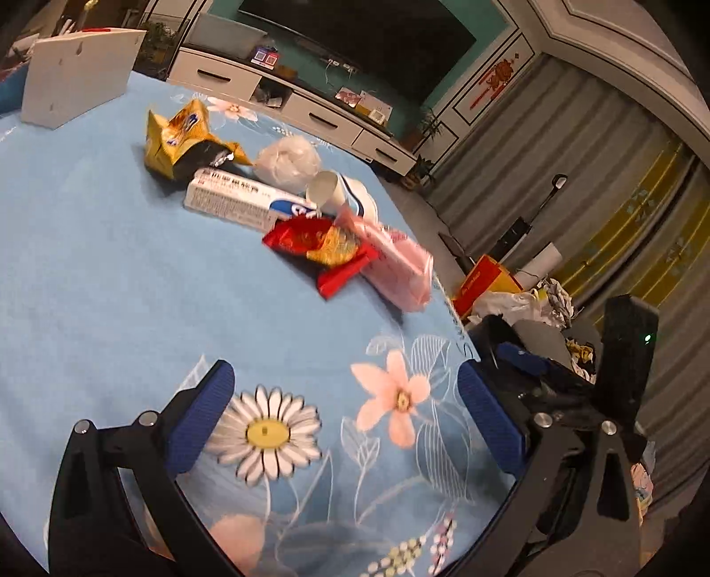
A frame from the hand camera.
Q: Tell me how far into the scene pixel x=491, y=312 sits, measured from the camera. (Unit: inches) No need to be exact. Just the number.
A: 42
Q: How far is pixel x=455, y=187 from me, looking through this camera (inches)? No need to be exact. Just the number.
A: 96
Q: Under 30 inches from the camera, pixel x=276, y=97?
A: No
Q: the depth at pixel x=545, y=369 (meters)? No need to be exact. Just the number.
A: 0.19
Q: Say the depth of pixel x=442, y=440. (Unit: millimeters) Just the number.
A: 202
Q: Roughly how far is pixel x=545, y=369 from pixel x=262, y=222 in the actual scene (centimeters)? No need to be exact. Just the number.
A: 30
